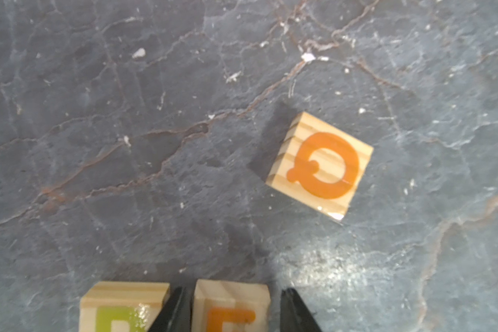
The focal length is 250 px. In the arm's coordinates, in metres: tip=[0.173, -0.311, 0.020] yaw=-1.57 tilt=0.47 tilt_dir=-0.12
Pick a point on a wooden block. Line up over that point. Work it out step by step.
Wooden block: at (230, 306)
Where the gripper would land: (233, 303)
Error right in the picture ≈ -0.001 m
Error up in the picture ≈ 0.000 m
Picture right, in the arm's axes = (cos(yaw), sin(yaw)) = (cos(-1.57), sin(-1.57)) = (0.001, -1.000)
Picture up, in the arm's axes = (-sin(yaw), cos(yaw)) = (1.000, 0.001)
Move = error right * picture right + error up * picture up = -0.001 * (0.001, -1.000) + 0.000 * (1.000, 0.001) = (0.000, 0.001) m
New position = tip + move = (0.173, -0.311) + (0.000, 0.001) = (0.173, -0.310) m
Length of the move = sqrt(0.000^2 + 0.001^2) = 0.001 m
Lined up already (within 0.02 m)? 0.001 < 0.02, so yes
